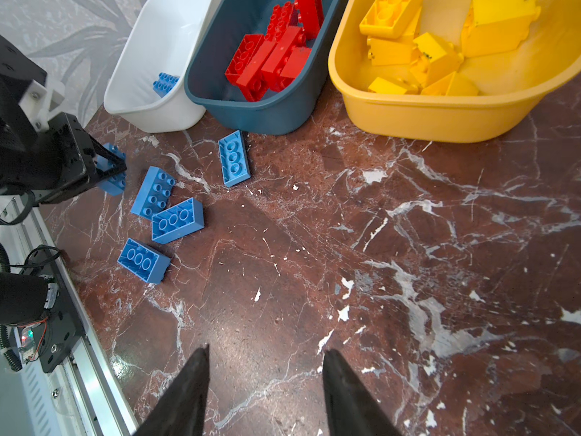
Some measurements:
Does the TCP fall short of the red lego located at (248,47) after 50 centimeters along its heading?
No
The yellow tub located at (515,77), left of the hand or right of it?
Right
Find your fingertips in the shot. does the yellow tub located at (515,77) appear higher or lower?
Higher
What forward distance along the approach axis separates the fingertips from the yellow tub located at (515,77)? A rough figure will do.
0.17 meters
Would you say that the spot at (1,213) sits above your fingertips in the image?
Yes
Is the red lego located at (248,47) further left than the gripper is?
Yes
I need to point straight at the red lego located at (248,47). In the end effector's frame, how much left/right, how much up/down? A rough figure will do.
Left by 0.01 meters / up by 0.13 meters
